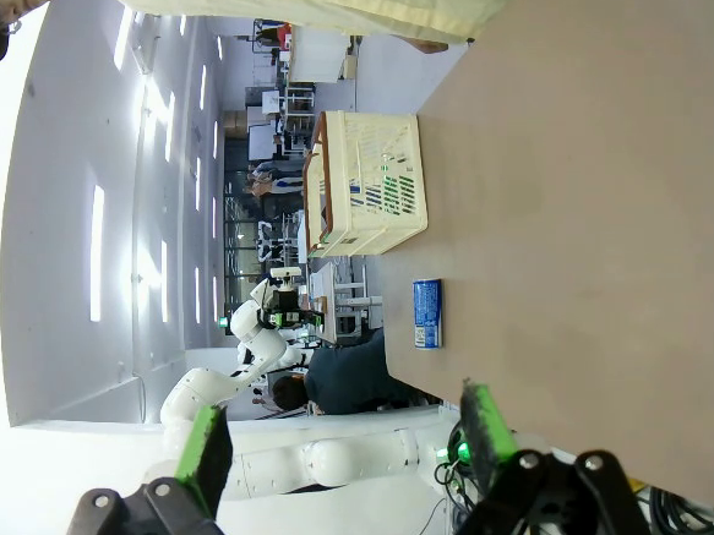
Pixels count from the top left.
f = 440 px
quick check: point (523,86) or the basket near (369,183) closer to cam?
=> point (523,86)
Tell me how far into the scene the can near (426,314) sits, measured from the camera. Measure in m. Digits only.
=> 0.813
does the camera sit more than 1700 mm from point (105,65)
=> Yes.
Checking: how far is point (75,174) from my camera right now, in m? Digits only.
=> 2.579
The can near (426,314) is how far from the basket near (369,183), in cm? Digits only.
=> 27.8
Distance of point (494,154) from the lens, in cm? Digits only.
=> 61.3
